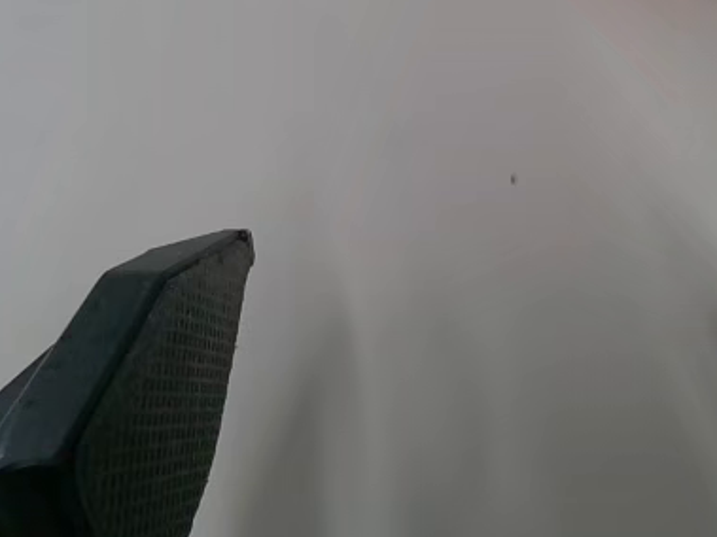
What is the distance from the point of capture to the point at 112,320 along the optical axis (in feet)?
0.238

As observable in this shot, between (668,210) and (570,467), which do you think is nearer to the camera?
(570,467)

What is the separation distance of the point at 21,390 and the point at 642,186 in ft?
0.446

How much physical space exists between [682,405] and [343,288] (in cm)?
6.7

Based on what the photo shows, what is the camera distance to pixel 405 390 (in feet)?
0.448

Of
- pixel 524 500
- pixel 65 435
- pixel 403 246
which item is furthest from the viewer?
pixel 403 246

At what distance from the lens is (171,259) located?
8.5 centimetres

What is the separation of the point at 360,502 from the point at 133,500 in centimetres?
6.1

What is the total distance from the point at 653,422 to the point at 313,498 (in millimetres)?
59

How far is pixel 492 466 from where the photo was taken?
12.7cm

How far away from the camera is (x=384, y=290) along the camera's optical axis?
0.149 meters

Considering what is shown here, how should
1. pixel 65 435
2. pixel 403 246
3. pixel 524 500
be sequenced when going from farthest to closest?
pixel 403 246 → pixel 524 500 → pixel 65 435

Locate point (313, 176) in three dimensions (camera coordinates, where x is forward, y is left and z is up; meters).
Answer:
(0.169, 0.010, 0.021)

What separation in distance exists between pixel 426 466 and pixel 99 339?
7.2 centimetres

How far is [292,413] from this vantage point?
0.442ft

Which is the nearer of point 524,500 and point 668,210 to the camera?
point 524,500

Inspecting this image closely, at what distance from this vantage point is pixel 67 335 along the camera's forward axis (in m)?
0.072

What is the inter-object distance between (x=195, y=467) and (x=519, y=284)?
3.28 inches

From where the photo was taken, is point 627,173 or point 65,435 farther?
point 627,173

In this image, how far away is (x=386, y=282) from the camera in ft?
0.494

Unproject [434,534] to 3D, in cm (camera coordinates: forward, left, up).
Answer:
(12.1, -1.2, -4.2)

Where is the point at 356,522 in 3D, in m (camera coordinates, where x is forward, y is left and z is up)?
(0.122, 0.000, -0.040)

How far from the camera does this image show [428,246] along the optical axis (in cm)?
15.6
